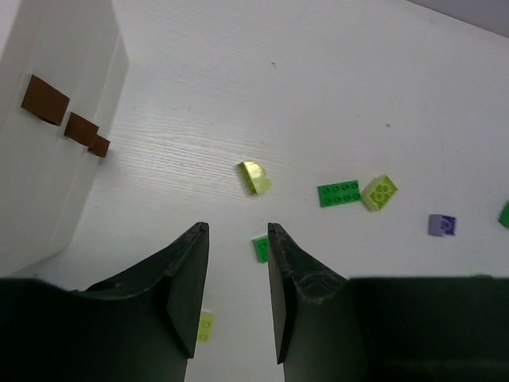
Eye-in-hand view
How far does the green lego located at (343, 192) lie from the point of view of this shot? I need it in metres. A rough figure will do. The depth is 0.46 metres.
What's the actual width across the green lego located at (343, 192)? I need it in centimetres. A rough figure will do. Somewhere near 3 centimetres.
